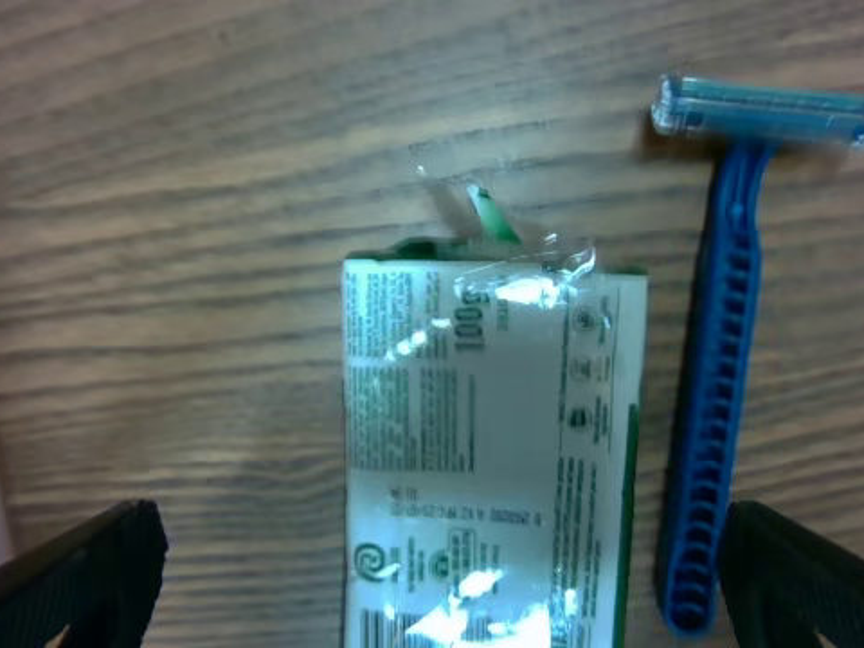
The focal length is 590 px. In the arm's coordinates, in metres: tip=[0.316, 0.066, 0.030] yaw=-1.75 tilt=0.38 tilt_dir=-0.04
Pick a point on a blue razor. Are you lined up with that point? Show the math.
Blue razor: at (767, 117)
Going straight down, the gripper lands at: (435, 503)
Offset right in the image ≈ 0.064 m
Offset up in the image ≈ 0.074 m
Image right, in the arm's axes = (cos(yaw), sin(yaw)) = (cos(-1.75), sin(-1.75)) = (-0.178, -0.984)
Image up, in the arm's axes = (-sin(yaw), cos(yaw)) = (0.984, -0.178)
Move = offset right × image right + offset up × image up = 0.064 × (-0.178, -0.984) + 0.074 × (0.984, -0.178) = (0.061, -0.076) m
Goal = tip + move = (0.316, 0.066) + (0.061, -0.076) = (0.377, -0.010) m
Length of the move = √(0.061² + (-0.076)²) = 0.097 m
Lined up (within 0.02 m)? 0.097 ≥ 0.02, so no
